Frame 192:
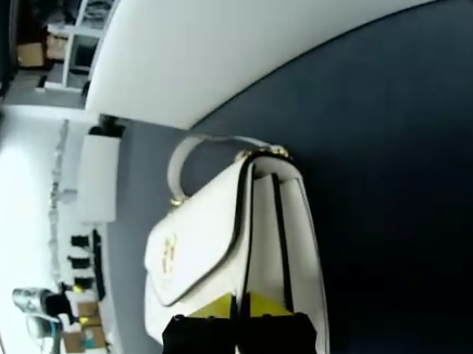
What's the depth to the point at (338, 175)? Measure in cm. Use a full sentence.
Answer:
By my estimate, the point at (338, 175) is 13.9 cm from the camera.
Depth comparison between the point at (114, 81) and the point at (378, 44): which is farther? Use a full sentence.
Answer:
Between the point at (114, 81) and the point at (378, 44), the more distant from the lens is the point at (114, 81).
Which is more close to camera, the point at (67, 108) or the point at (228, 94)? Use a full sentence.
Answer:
In the comparison between the point at (67, 108) and the point at (228, 94), the closer to the camera is the point at (228, 94).
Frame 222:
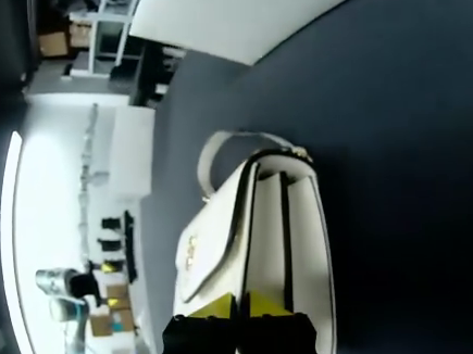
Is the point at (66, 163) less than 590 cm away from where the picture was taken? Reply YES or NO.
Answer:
YES
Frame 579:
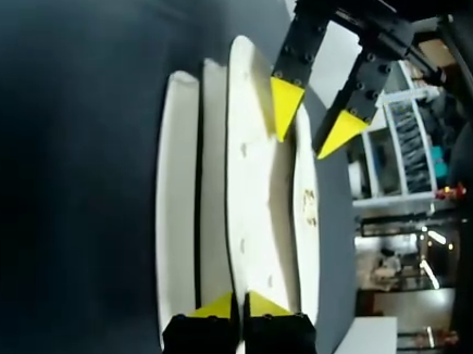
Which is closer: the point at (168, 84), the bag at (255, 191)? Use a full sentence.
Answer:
The point at (168, 84) and the bag at (255, 191) differ in depth, and the closer of them is the bag at (255, 191).
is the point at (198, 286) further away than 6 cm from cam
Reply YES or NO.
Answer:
YES
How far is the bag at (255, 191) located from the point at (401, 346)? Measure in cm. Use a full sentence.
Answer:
The segment joining the bag at (255, 191) and the point at (401, 346) has a length of 313.8 cm.
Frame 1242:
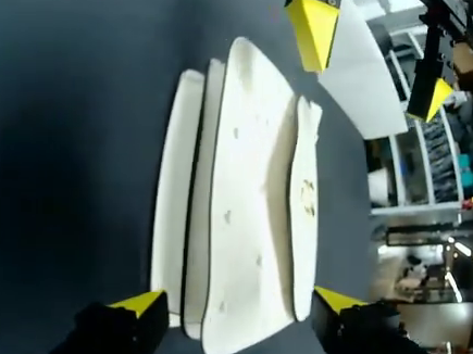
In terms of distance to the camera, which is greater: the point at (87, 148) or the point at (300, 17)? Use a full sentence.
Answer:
Of the point at (87, 148) and the point at (300, 17), the more remote from the camera is the point at (87, 148).
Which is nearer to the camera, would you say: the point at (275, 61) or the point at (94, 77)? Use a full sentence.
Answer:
Between the point at (275, 61) and the point at (94, 77), the one closer to the camera is the point at (94, 77).
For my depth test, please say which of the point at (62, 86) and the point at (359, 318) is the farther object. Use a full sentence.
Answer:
Measured from the camera, the farther of the point at (62, 86) and the point at (359, 318) is the point at (62, 86).
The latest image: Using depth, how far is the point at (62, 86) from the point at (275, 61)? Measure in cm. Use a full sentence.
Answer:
Taking depth into account, the point at (62, 86) and the point at (275, 61) are 27.4 cm apart.
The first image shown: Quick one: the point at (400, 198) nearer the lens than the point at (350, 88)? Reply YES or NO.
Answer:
YES
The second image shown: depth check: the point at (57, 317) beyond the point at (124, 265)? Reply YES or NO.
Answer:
NO
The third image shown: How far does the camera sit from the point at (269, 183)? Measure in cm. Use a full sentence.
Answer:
The estimated depth of the point at (269, 183) from the camera is 13.3 cm.
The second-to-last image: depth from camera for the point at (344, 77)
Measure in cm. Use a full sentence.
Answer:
The camera sees the point at (344, 77) at a depth of 41.4 cm.
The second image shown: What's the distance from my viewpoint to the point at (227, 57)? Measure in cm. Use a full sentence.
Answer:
The estimated depth of the point at (227, 57) from the camera is 23.1 cm.
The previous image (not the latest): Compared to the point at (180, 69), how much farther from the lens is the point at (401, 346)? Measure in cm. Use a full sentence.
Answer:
The additional distance from the camera to the point at (401, 346), beyond the point at (180, 69), is 145.9 cm.
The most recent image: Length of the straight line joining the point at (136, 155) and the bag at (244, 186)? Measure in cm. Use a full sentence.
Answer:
The vector from the point at (136, 155) to the bag at (244, 186) has a length of 7.3 cm.
